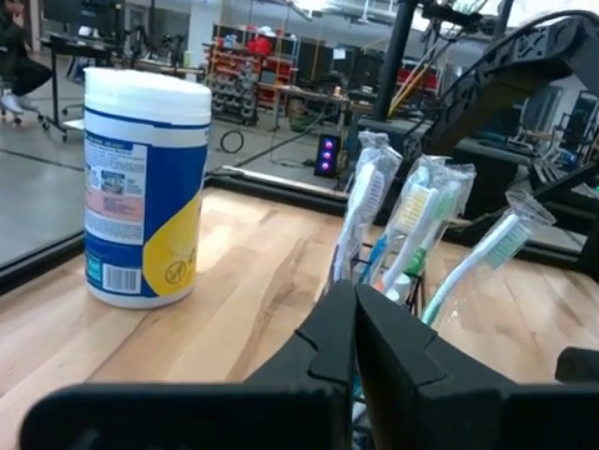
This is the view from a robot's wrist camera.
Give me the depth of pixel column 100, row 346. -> Maybe 0.342 meters.
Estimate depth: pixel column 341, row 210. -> About 0.755 meters.
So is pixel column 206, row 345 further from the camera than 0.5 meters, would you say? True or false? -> false
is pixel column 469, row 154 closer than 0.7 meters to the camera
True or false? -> false
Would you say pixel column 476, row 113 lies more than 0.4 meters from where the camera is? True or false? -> true
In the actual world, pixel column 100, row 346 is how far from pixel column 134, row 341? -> I get 0.026 meters.
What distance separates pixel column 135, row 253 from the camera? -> Estimated at 0.375 meters.
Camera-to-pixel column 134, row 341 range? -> About 0.355 meters from the camera.
